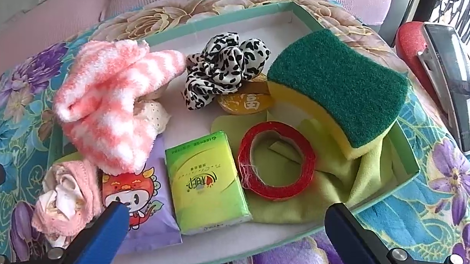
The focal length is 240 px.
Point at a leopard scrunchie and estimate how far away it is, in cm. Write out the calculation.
Location: (225, 66)
Endpoints: (204, 46), (237, 91)
Span in the image = √((237 - 204)² + (91 - 46)²) = 56 px
True span ≈ 4.5 cm
Depth = focal length · true span / span in the image = 240 · 4.5 / 56 = 19.3 cm
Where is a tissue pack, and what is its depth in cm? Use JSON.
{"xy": [205, 182], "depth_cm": 15.0}
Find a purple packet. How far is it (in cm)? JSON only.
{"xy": [140, 209], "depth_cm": 14.3}
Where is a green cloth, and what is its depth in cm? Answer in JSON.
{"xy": [355, 182], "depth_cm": 14.0}
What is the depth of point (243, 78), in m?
0.183
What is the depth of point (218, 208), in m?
0.140
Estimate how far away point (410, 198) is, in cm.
14.2
